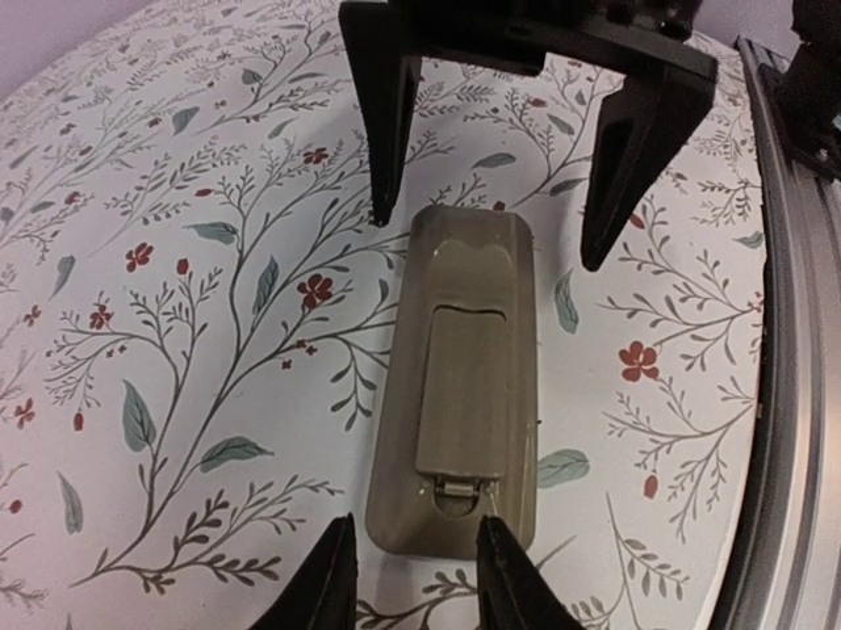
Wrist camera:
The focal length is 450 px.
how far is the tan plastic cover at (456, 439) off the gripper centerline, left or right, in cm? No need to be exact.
right: 1 cm

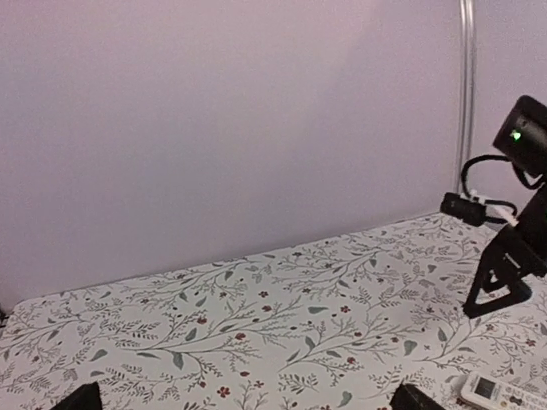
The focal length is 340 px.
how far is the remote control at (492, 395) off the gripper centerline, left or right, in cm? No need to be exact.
right: 31 cm

